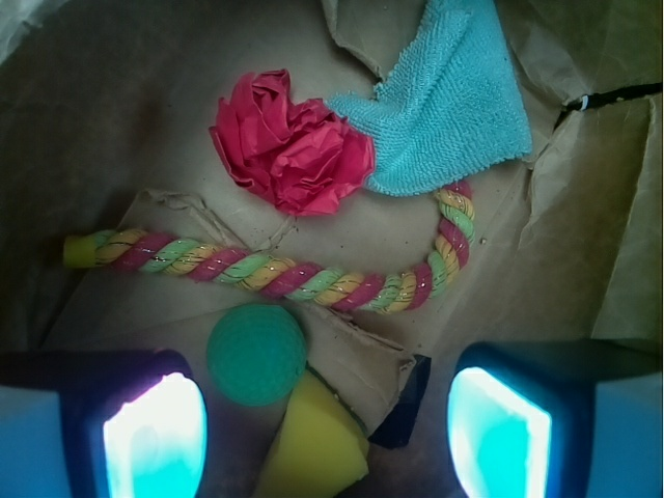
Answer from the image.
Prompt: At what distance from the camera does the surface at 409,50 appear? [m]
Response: 0.149 m.

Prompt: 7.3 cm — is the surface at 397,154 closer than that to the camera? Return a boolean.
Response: False

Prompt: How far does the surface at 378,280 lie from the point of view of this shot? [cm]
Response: 15.9 cm.

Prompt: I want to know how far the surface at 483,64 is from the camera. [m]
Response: 0.144 m.

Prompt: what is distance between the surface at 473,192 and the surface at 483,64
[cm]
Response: 7.0 cm.

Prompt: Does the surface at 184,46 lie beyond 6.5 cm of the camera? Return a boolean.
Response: True

